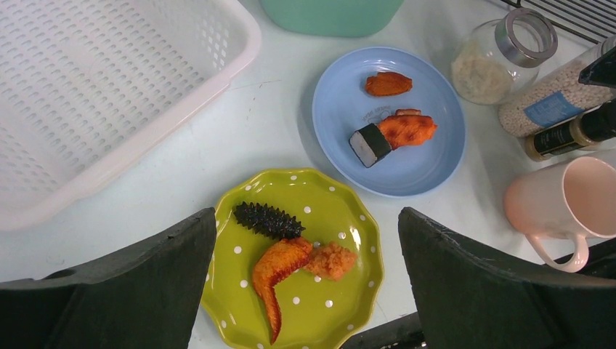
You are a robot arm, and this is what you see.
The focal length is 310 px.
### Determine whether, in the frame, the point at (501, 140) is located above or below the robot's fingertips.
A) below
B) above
B) above

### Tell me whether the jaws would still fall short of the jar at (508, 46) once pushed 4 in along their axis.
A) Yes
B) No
A) Yes

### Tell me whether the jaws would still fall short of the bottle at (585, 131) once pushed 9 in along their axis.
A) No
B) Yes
A) No

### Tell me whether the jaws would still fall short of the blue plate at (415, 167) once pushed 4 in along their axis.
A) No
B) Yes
B) Yes

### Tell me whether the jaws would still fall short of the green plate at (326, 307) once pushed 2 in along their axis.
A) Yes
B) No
B) No

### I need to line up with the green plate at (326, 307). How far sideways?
Right: 1.9 cm.

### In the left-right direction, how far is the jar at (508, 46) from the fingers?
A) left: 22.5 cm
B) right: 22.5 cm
B) right: 22.5 cm

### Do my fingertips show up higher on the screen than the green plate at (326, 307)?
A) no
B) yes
B) yes

